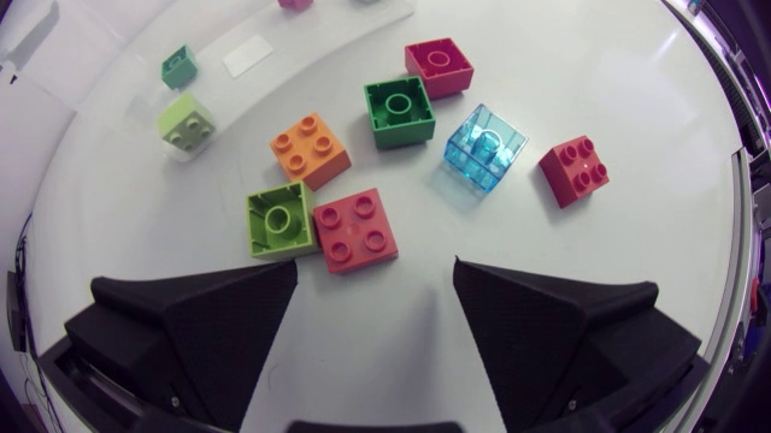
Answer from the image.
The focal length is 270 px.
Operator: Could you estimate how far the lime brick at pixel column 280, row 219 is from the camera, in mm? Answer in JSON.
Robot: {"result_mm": 130}
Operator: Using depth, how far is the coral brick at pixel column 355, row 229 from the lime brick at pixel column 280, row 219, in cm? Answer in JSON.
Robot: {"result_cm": 4.0}
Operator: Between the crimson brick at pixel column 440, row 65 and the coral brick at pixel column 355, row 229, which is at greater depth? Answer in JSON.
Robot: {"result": "crimson brick"}
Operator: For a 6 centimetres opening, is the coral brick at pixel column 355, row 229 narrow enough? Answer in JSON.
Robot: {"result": true}
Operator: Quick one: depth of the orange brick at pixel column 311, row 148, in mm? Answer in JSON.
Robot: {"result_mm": 135}
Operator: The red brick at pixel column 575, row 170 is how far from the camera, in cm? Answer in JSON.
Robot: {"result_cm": 11.8}
